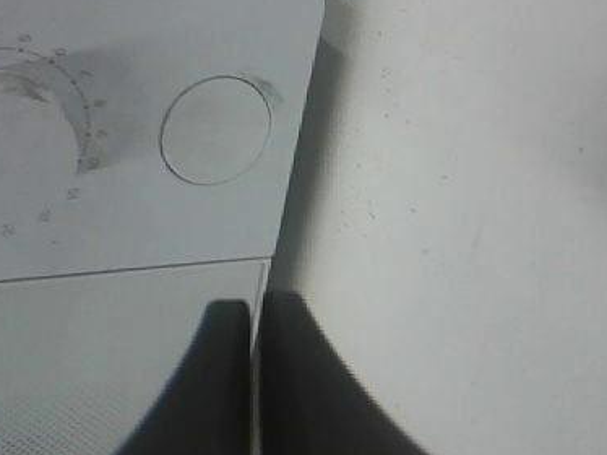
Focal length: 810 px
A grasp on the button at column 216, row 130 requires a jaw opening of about 3.4 cm.
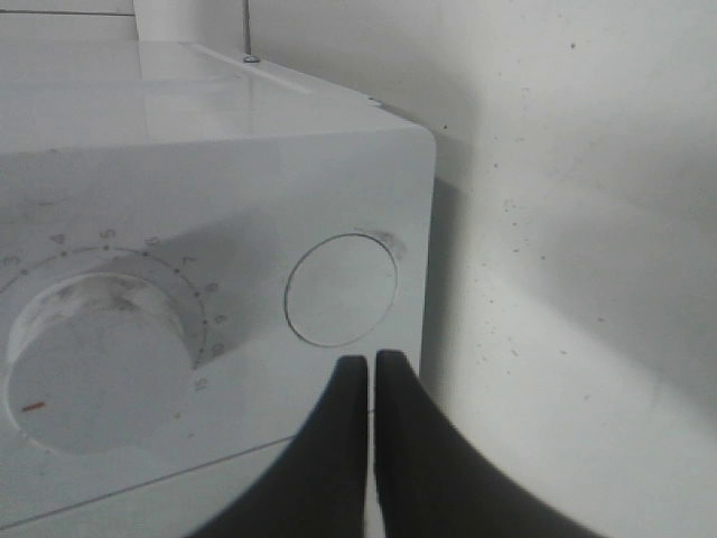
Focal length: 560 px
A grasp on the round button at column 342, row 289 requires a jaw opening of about 3.3 cm.
